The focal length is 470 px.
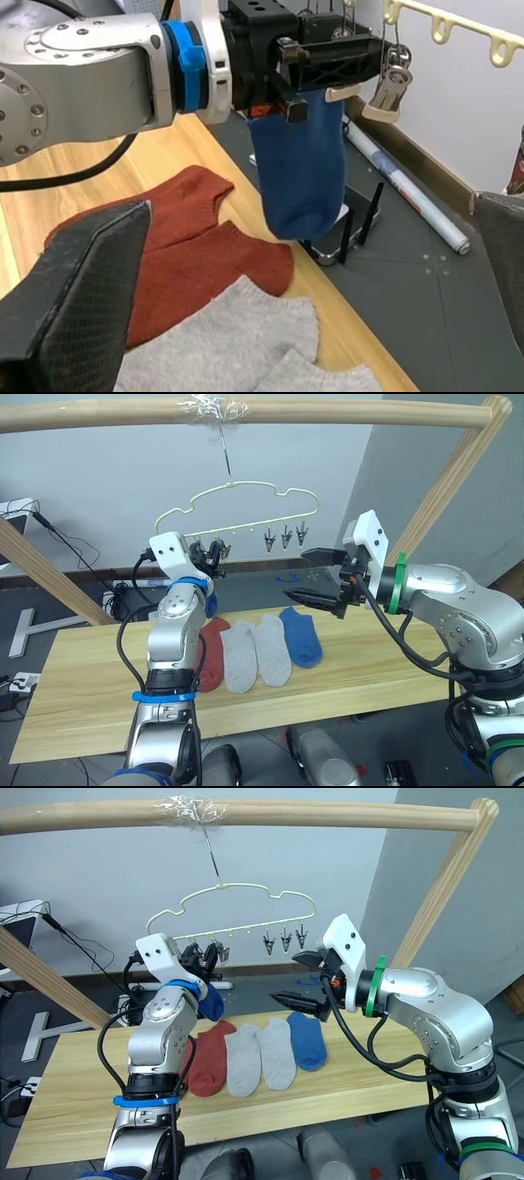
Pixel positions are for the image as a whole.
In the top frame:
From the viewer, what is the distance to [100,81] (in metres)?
0.221

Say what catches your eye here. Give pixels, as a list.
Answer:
- blue sock (300, 169)

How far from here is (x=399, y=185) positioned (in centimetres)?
125.0

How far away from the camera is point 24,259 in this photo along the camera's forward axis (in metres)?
0.458

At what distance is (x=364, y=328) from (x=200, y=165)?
257mm

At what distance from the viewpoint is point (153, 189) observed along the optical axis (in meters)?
0.530

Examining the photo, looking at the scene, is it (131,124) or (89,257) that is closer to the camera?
(89,257)

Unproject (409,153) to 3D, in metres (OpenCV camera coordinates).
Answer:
(0.415, -0.120, 1.306)

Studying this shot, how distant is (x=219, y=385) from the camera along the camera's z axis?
1.253ft

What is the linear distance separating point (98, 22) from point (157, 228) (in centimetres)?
28.9

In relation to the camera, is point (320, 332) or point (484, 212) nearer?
point (484, 212)

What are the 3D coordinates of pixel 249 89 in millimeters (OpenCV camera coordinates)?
(-7, -61, 266)

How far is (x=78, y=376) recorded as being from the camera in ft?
0.228

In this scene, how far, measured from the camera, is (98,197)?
0.512m

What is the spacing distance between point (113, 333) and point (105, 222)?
0.019 metres

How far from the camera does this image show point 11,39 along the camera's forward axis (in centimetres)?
21.3

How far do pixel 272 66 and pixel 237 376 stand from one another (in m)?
0.251

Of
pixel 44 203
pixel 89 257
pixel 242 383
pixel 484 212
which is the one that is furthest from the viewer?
pixel 44 203
